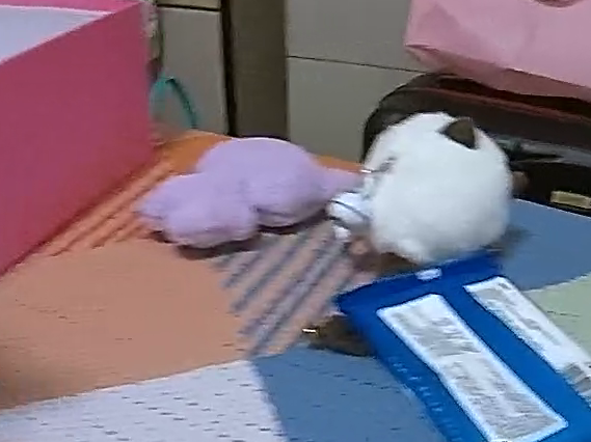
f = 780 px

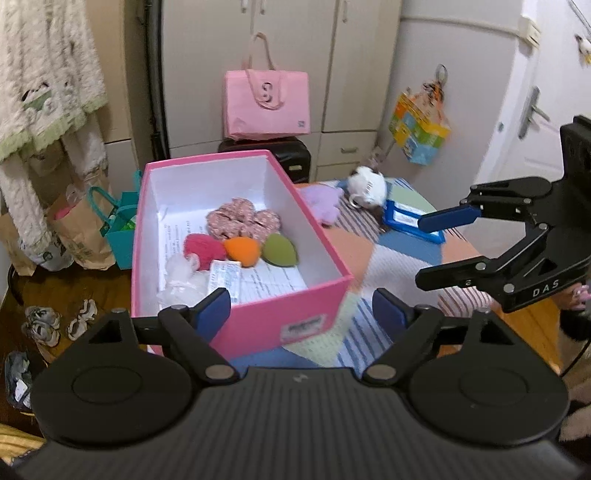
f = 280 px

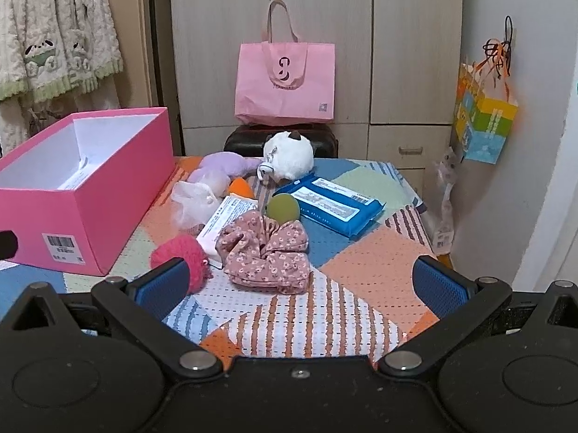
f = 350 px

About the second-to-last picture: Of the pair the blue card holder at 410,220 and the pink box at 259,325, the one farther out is the blue card holder.
